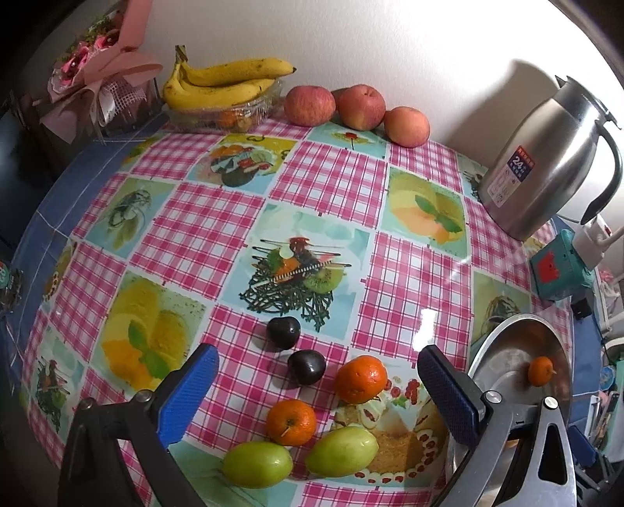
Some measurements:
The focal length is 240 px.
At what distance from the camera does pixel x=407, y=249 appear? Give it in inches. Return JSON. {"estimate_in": 9}
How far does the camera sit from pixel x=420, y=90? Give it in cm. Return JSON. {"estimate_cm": 28}
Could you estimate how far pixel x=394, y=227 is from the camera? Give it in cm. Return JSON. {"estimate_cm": 25}
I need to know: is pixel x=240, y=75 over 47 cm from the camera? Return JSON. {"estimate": false}
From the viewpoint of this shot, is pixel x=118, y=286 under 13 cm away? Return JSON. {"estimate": false}
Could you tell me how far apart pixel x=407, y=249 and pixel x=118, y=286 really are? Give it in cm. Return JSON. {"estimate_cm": 31}
